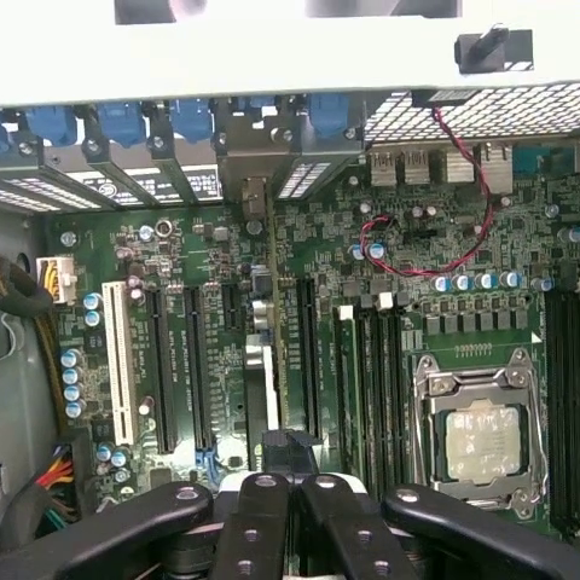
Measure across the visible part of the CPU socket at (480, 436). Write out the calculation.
Physical size ≈ 7.6 cm
Edge pixels: (412, 442), (541, 432)
Size in the image = √((541 - 412)² + (442 - 432)²) = 129 px
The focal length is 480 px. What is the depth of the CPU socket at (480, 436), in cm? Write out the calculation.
Distance from the camera = focal length × physical size / size in the image = 480 × 7.6 / 129 = 28.3 cm
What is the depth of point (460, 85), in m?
0.114
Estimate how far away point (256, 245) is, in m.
0.262
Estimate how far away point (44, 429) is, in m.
0.247
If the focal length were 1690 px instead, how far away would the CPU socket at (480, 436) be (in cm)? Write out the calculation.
Distance from the camera = focal length × physical size / size in the image = 1690 × 7.6 / 129 = 99.6 cm
